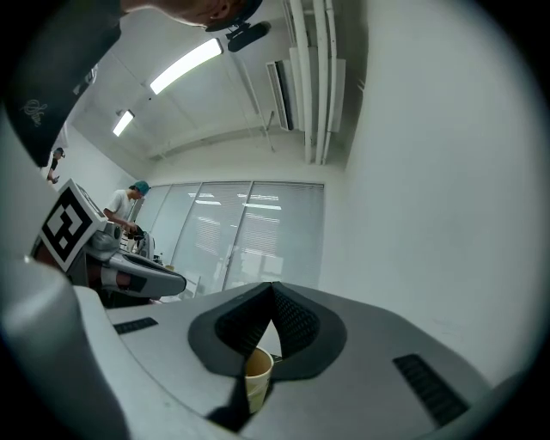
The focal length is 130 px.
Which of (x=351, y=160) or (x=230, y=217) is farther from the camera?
(x=230, y=217)

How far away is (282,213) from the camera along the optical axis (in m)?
1.680

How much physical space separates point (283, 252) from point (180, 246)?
165.9 cm

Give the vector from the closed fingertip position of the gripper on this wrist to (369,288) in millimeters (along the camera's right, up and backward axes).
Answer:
(568, -359, -507)

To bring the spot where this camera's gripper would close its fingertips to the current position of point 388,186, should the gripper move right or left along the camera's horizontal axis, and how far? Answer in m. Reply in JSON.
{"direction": "right", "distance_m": 0.661}

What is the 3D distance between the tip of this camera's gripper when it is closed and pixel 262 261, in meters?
1.458

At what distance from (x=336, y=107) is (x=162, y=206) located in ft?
11.299

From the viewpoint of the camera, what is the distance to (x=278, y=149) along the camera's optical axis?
7.055 feet

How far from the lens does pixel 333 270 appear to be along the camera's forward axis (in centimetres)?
122.5

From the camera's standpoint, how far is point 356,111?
3.708ft

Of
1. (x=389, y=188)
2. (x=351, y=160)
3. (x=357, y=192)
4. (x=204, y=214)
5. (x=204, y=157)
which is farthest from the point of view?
(x=204, y=157)

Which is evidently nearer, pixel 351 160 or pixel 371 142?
pixel 371 142

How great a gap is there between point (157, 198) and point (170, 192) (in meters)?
0.496

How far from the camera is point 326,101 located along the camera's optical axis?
1.034 metres

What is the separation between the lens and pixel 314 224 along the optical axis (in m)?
1.533

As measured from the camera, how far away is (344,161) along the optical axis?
1759 millimetres

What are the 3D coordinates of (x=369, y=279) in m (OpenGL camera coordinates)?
(0.577, -0.375, -0.653)

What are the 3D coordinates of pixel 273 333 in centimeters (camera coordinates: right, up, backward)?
(-1.5, -123.9, -112.6)

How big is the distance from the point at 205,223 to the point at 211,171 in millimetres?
1095

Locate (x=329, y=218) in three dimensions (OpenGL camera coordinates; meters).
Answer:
(0.642, 0.000, -1.463)

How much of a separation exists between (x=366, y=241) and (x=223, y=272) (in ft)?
5.160

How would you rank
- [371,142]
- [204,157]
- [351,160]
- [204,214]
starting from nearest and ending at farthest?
1. [371,142]
2. [351,160]
3. [204,214]
4. [204,157]

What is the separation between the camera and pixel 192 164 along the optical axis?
2.588 metres

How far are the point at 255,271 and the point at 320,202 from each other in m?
1.176

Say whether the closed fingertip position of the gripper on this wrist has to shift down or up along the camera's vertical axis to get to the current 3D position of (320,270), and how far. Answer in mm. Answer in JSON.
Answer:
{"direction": "down", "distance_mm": 502}

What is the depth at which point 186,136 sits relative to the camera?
2.380 metres
